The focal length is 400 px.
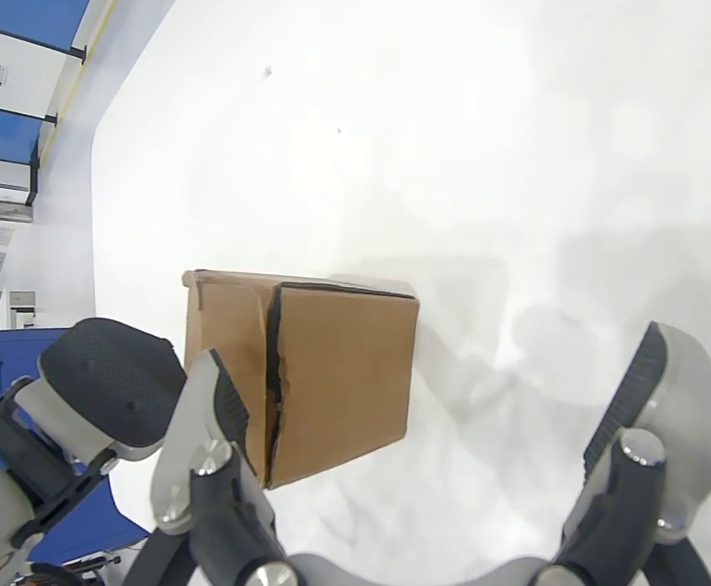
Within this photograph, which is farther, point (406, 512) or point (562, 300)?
point (406, 512)

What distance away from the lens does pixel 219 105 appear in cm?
37.8

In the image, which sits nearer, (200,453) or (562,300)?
(200,453)

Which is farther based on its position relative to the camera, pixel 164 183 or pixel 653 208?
pixel 164 183

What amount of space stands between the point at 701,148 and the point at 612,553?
0.442 feet

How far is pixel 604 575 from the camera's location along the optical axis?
0.170ft

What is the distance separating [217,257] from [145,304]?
0.189m

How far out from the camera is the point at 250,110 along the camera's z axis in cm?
33.6

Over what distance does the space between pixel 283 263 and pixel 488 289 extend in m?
0.162

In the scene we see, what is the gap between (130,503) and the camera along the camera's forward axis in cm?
52.6

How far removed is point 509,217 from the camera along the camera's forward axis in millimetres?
170

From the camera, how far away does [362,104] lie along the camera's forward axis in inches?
9.52

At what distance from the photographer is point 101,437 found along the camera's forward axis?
0.503ft

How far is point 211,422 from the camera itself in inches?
3.69

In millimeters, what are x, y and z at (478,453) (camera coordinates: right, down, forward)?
(58, 74, 173)

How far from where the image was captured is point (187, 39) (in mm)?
437

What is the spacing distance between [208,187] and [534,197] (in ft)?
1.018

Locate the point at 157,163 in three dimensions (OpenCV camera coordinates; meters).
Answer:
(-0.222, -0.147, 0.490)

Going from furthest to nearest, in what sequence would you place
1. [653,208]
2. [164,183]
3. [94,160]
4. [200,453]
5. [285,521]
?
[94,160] → [164,183] → [285,521] → [653,208] → [200,453]

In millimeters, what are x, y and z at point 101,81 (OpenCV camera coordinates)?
(-2070, -1741, 3556)

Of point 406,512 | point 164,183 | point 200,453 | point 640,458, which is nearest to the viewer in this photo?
point 640,458

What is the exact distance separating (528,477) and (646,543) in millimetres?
113

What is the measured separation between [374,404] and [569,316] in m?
0.090
